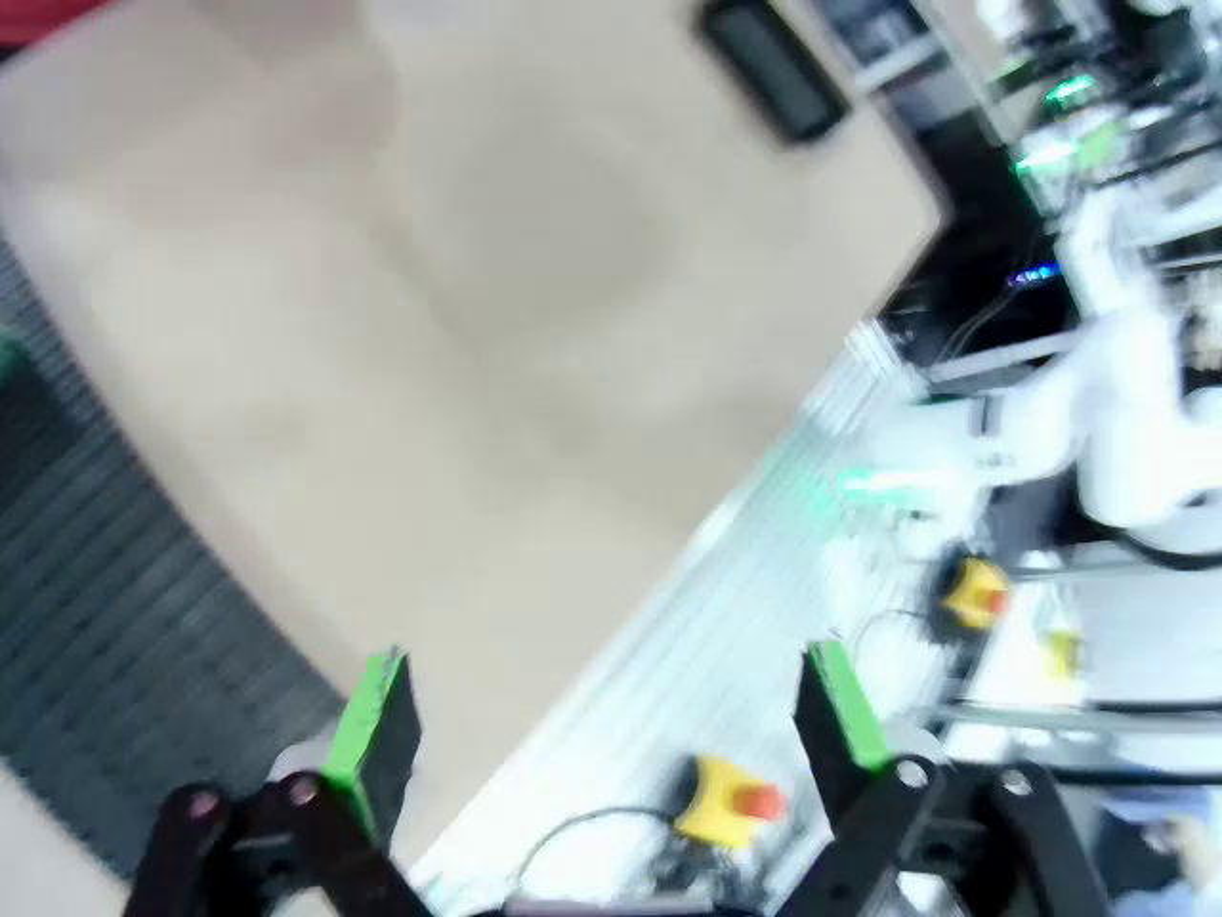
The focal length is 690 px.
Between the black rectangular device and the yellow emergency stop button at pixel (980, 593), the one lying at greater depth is the yellow emergency stop button.
